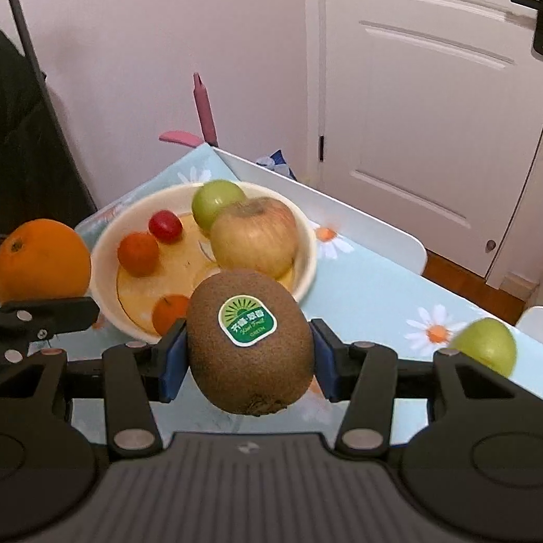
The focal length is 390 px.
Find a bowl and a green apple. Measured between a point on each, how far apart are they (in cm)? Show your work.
Bowl: at (176, 200), depth ≈ 40.3 cm
Green apple: at (214, 195), depth ≈ 35.5 cm
Offset across the image ≈ 4.4 cm
Depth offset = 40.3 − 35.5 = 4.8 cm
Distance = √(offset across the image² + depth offset²) = √(4.4² + 4.8²) = 6.5 cm
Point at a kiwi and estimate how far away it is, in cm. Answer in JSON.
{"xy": [254, 366], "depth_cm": 11.4}
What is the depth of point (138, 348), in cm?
10.0
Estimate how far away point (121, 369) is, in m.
0.08
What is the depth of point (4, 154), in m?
0.51
